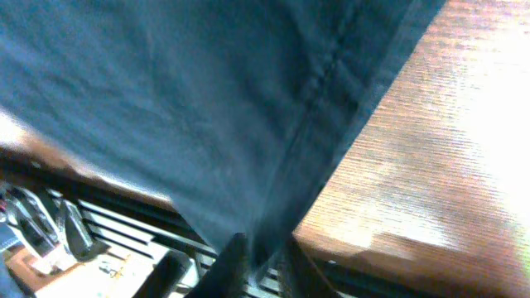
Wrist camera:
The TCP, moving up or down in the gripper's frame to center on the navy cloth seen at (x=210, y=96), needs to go 0.035 m up.
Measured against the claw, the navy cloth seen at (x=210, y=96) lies left.
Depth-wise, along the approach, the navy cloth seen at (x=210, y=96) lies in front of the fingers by 0.076 m.
